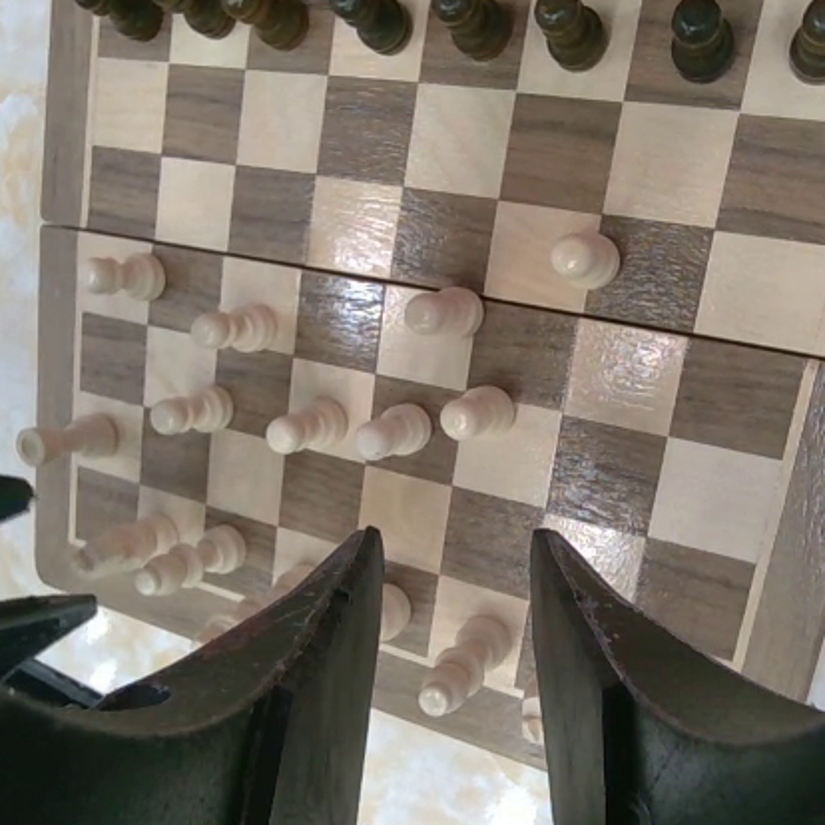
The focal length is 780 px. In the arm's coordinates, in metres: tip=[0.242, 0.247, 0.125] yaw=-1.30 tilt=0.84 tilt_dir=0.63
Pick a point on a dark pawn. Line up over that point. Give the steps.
Dark pawn: pixel (479, 22)
Where the gripper would land: (568, 483)
Gap right in the picture ~ -0.020 m
Gap up in the picture ~ 0.124 m
Picture right, in the arm's axes = (cos(yaw), sin(yaw)) = (cos(-1.30), sin(-1.30)) = (0.267, -0.964)
Picture up, in the arm's axes = (-sin(yaw), cos(yaw)) = (0.964, 0.267)
Move = gap right * picture right + gap up * picture up = -0.020 * (0.267, -0.964) + 0.124 * (0.964, 0.267) = (0.114, 0.052) m
New position = tip + move = (0.242, 0.247) + (0.114, 0.052) = (0.356, 0.299) m
Length of the move = sqrt(0.114**2 + 0.052**2) = 0.125 m
Already lined up (within 0.02 m)? 0.125 >= 0.02, so no
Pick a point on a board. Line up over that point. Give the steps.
Board: pixel (770, 202)
Where the gripper would land: (568, 483)
Gap right in the picture ~ 0.053 m
Gap up in the picture ~ 0.077 m
Picture right, in the arm's axes = (cos(yaw), sin(yaw)) = (cos(-1.30), sin(-1.30)) = (0.267, -0.964)
Picture up, in the arm's axes = (-sin(yaw), cos(yaw)) = (0.964, 0.267)
Move = gap right * picture right + gap up * picture up = 0.053 * (0.267, -0.964) + 0.077 * (0.964, 0.267) = (0.088, -0.031) m
New position = tip + move = (0.242, 0.247) + (0.088, -0.031) = (0.330, 0.216) m
Length of the move = sqrt(0.088**2 + (-0.031)**2) = 0.093 m
Already lined up (within 0.02 m)? 0.093 >= 0.02, so no
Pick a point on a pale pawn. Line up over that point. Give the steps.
Pale pawn: pixel (92, 435)
Where the gripper would land: (568, 483)
Gap right in the picture ~ -0.174 m
Gap up in the picture ~ 0.008 m
Picture right, in the arm's axes = (cos(yaw), sin(yaw)) = (cos(-1.30), sin(-1.30)) = (0.267, -0.964)
Picture up, in the arm's axes = (-sin(yaw), cos(yaw)) = (0.964, 0.267)
Move = gap right * picture right + gap up * picture up = -0.174 * (0.267, -0.964) + 0.008 * (0.964, 0.267) = (-0.039, 0.170) m
New position = tip + move = (0.242, 0.247) + (-0.039, 0.170) = (0.203, 0.417) m
Length of the move = sqrt((-0.039)**2 + 0.170**2) = 0.174 m
Already lined up (within 0.02 m)? 0.174 >= 0.02, so no
